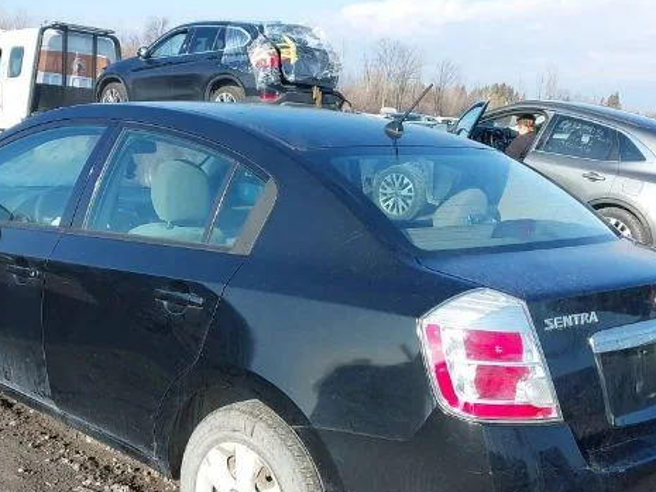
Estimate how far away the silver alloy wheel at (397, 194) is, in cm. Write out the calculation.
Edge pixels: (397, 170), (397, 219)
Real span ≈ 17.3 cm
Span in the image = 219 − 170 = 49 px
Focal length ≈ 910 px
Depth = focal length × real span ÷ span in the image = 910 × 17.3 ÷ 49 = 321.3 cm
